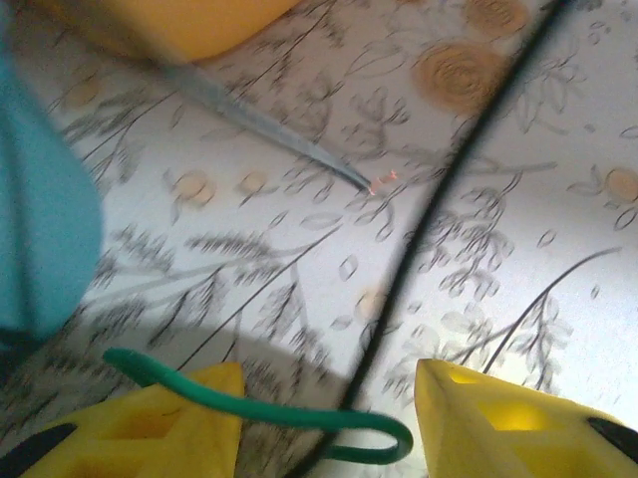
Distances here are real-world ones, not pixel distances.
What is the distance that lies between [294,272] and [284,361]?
25 mm

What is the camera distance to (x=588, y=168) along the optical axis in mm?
128

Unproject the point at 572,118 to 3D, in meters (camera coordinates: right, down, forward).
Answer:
(0.089, -0.043, 0.137)

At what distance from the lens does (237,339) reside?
10.5cm

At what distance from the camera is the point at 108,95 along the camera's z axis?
5.52 inches

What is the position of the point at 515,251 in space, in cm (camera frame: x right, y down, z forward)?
(5.8, 0.4, 11.6)

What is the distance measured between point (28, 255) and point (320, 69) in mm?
113

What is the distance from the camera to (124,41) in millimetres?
126

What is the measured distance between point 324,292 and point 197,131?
0.236ft

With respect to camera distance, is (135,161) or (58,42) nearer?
(135,161)

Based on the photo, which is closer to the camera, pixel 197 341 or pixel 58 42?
pixel 197 341

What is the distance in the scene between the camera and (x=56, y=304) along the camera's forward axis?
0.301ft

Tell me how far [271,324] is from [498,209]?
78 mm

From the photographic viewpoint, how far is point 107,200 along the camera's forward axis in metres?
0.122

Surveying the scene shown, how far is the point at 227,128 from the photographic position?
13.4cm

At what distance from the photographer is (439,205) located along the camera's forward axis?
4.81 inches

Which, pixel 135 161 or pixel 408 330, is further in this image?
pixel 135 161

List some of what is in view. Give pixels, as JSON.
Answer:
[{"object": "black cable", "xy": [439, 199]}, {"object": "green cable", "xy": [299, 413]}]
